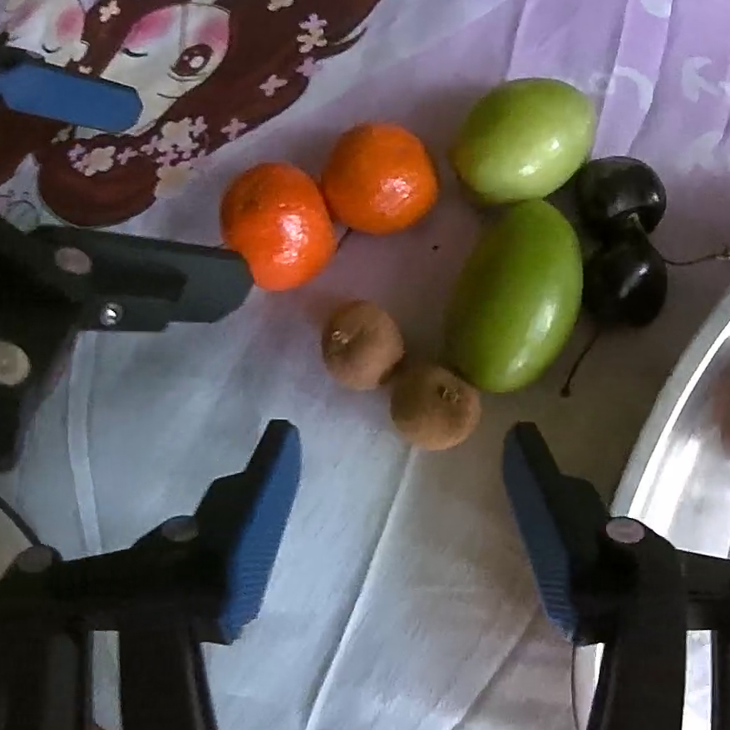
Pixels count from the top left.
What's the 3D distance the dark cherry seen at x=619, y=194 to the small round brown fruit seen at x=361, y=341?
~8.9 cm.
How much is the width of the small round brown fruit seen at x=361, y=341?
~2.4 cm.
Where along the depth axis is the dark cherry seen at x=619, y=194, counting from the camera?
~14.2 cm.
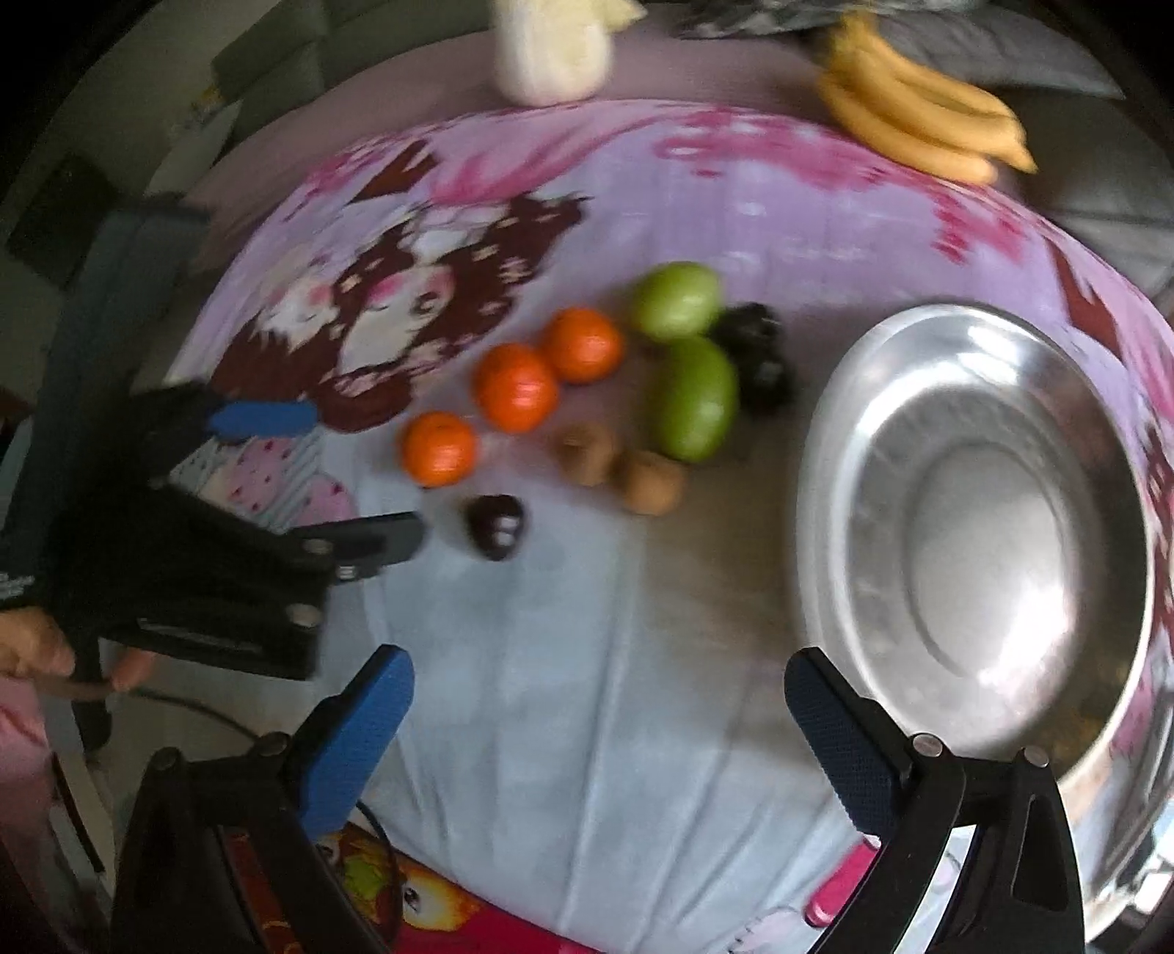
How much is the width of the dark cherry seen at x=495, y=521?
~2.6 cm.
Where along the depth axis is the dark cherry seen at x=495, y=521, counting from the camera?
~18.2 cm.
